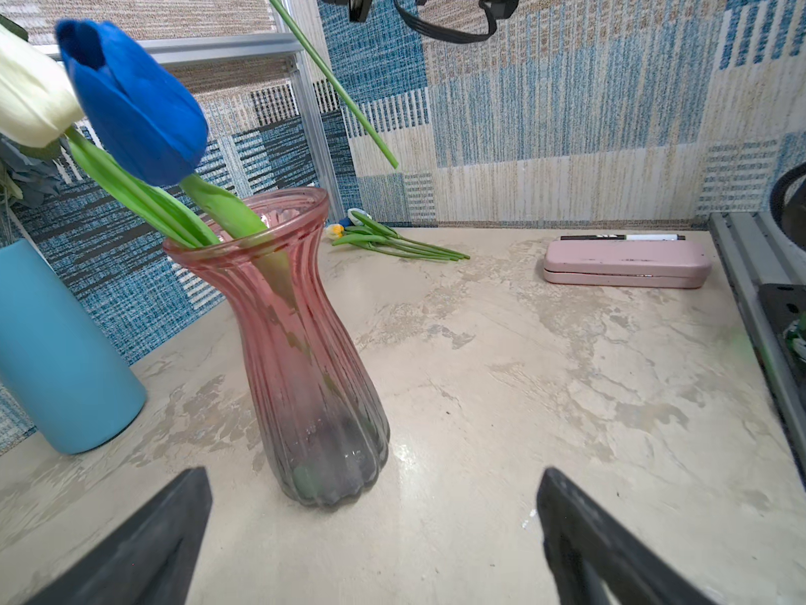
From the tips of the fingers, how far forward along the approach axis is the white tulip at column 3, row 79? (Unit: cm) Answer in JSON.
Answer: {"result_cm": 8.8}
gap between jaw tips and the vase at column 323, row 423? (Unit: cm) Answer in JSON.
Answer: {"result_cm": 15.1}
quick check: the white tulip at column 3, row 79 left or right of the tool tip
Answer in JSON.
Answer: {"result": "left"}
